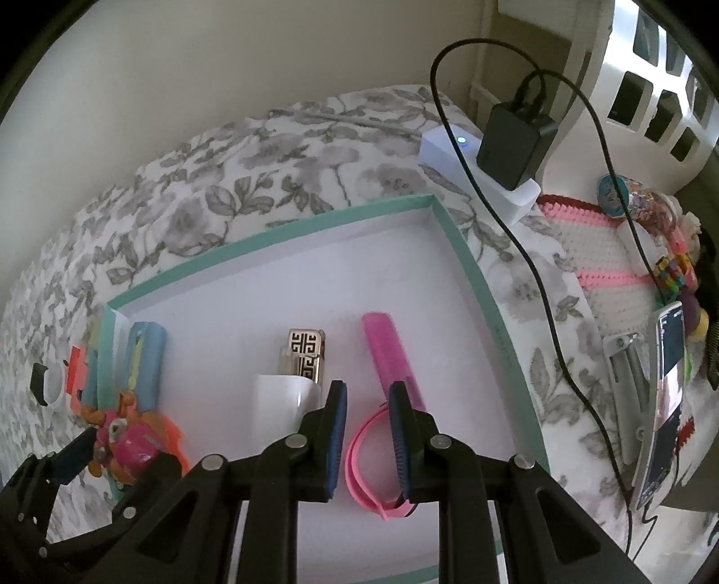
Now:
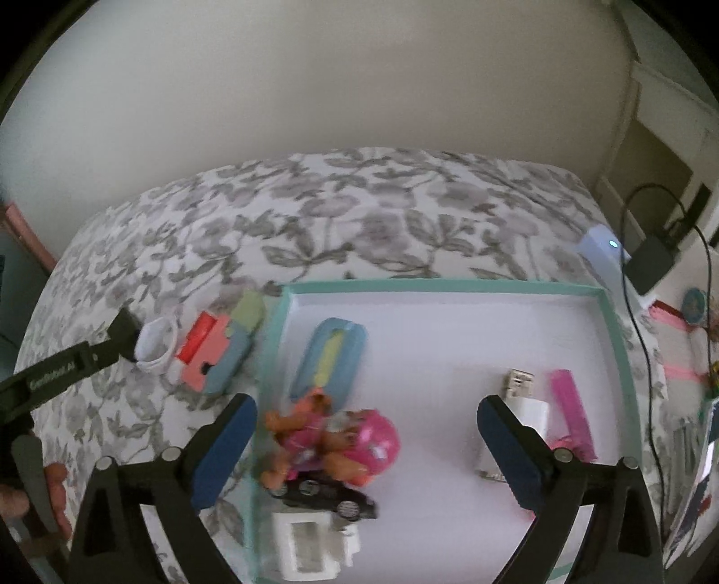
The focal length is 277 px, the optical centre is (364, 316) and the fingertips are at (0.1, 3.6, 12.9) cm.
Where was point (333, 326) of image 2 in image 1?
[137, 331]
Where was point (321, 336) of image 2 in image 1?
[130, 342]
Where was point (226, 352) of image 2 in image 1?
[87, 377]
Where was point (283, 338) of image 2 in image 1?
[114, 352]
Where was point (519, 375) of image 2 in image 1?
[299, 334]
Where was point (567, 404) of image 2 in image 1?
[381, 359]
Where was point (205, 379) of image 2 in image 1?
[80, 404]
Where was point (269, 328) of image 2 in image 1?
[100, 347]
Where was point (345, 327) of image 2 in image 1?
[143, 329]
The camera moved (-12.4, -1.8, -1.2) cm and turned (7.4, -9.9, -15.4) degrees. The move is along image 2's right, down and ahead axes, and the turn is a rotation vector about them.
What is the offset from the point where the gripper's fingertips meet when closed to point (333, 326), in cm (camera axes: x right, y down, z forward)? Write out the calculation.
In image 1: (137, 331)
Lens distortion: too large to triangulate
Depth by eye ~ 20.1 cm
Right of the camera = (x - centre x) * depth / focal length = (333 - 364) * 20.1 / 277 = -2.2 cm
Down from the camera = (y - centre y) * depth / focal length = (326 - 316) * 20.1 / 277 = 0.7 cm
Offset = (right, down, depth) - fingertips = (-2.2, 0.7, 20.1) - (0.1, 3.6, 12.9) = (-2.3, -2.9, 7.2) cm
Would the fingertips close on that exact spot? no
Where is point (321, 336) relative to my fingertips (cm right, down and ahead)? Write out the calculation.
In image 1: (130, 342)
Lens distortion: too large to triangulate
Depth by eye ~ 19.8 cm
Right of the camera = (x - centre x) * depth / focal length = (321 - 364) * 19.8 / 277 = -3.1 cm
Down from the camera = (y - centre y) * depth / focal length = (336 - 316) * 19.8 / 277 = 1.4 cm
Offset = (right, down, depth) - fingertips = (-3.1, 1.4, 19.8) - (0.1, 3.6, 12.9) = (-3.2, -2.2, 6.9) cm
Would the fingertips close on that exact spot? no
